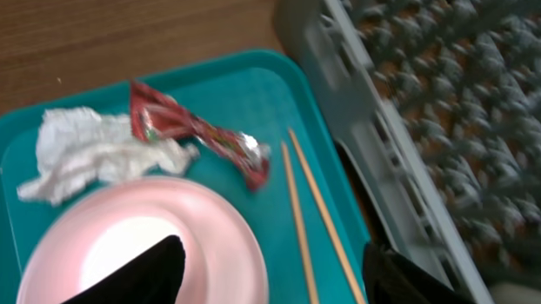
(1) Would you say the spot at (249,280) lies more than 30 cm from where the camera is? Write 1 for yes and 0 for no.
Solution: 0
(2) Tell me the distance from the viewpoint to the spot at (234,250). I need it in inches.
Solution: The distance from the camera to the spot at (234,250) is 9.6 in.
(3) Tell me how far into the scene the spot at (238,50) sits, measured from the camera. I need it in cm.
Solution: The spot at (238,50) lies at roughly 30.1 cm from the camera.
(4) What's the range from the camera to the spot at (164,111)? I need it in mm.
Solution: The camera sees the spot at (164,111) at a depth of 242 mm.
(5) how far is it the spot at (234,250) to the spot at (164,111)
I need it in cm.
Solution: A string stretched from the spot at (234,250) to the spot at (164,111) would measure 13.3 cm.
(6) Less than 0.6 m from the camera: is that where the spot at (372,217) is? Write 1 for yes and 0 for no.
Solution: 1
